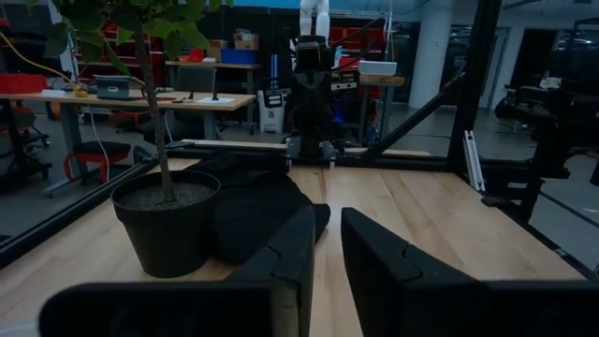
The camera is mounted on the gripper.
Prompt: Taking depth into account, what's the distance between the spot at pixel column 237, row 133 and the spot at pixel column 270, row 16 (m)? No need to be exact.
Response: 2.0

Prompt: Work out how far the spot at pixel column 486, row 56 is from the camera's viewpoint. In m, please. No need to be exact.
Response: 0.7

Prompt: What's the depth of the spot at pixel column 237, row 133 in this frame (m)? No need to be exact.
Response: 5.2

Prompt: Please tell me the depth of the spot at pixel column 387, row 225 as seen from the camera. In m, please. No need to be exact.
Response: 0.5

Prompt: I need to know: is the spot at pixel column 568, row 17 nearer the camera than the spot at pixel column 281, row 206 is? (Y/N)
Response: N

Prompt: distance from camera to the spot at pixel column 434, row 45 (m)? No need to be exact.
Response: 4.8

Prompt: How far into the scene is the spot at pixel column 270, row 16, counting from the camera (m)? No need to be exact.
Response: 5.1

